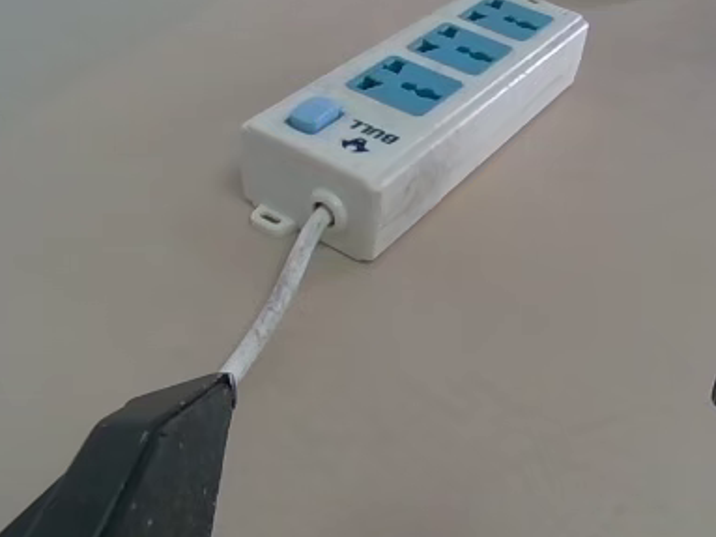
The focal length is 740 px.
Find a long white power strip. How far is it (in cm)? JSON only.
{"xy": [384, 133], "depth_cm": 24.6}
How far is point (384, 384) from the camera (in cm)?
21.7
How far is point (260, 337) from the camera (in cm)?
22.1
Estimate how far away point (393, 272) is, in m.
0.250
